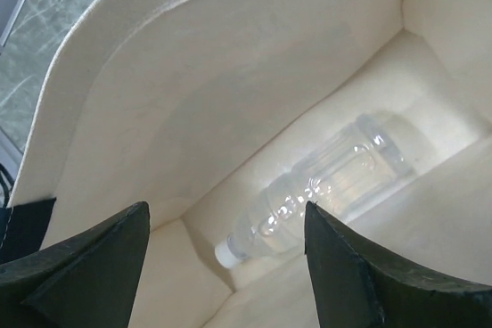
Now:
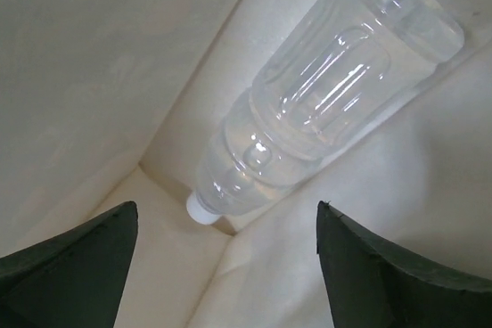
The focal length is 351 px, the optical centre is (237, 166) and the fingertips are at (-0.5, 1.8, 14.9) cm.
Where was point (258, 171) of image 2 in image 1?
[285, 221]
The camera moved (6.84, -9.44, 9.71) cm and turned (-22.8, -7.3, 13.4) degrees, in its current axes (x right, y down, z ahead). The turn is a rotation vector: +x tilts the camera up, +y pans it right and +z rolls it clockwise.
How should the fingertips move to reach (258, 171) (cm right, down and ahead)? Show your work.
Match in image 1: (285, 221)
Lens distortion: small
With the camera's turn undone = (285, 221) rotated by (22.8, 7.3, -13.4) degrees = (329, 61)
Disparity in y = 61 - 171 = -110 px
Pixels from centre = 61 - 166 = -105 px
Depth = (focal length * move down - pixels from centre * move ahead) / disparity = (351 * (-9.44) - (-105) * 9.71) / (-110) = (-3313.44 - (-1019.55)) / (-110) = -2293.89 / (-110) = 20.9 cm
Right of the camera = (x - centre x) * depth / focal length = (258 - 237) * 20.9 / 351 = 1.3 cm
Down from the camera = (y - centre y) * depth / focal length = (171 - 166) * 20.9 / 351 = 0.3 cm
From the fingertips = (right, down, depth) - fingertips = (1.3, 0.3, 20.9) - (-0.5, 1.8, 14.9) = (1.8, -1.5, 6.0) cm
Would the fingertips close on that exact spot? no
